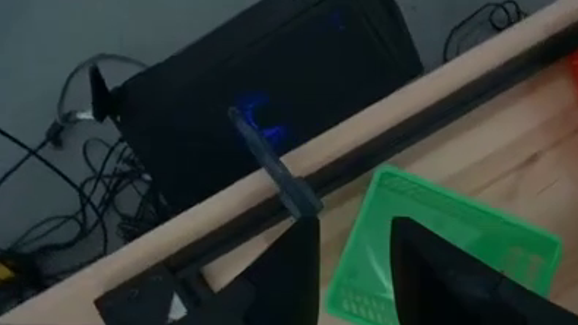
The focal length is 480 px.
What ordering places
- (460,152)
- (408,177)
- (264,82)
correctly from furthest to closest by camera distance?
(264,82), (460,152), (408,177)

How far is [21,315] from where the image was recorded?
0.372 m

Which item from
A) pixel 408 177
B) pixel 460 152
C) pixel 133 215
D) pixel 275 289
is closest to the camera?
pixel 275 289

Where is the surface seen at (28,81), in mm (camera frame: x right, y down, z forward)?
(-621, -194, 1165)

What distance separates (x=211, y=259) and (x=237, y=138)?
0.372m

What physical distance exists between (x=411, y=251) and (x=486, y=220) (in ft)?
0.952

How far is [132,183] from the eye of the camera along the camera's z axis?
1.159m

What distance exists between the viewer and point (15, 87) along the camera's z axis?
1164 millimetres

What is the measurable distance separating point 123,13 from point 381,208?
3.313ft

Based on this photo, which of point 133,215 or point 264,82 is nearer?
point 264,82

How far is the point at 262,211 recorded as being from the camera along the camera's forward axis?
36.4 centimetres

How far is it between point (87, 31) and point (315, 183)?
39.59 inches

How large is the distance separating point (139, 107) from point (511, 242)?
54.7 cm

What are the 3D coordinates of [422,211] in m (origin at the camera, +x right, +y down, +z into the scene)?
(0.108, 0.040, 0.378)

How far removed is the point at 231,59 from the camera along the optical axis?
0.714m

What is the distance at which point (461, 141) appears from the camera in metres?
0.385

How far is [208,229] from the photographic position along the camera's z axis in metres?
0.371

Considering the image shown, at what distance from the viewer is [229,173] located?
28.25 inches

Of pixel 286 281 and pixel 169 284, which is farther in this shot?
pixel 169 284

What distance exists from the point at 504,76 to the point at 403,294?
1.075ft

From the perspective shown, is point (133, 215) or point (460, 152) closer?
point (460, 152)

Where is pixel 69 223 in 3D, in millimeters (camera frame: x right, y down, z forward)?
(-522, 145, 1162)

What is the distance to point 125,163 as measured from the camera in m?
1.161
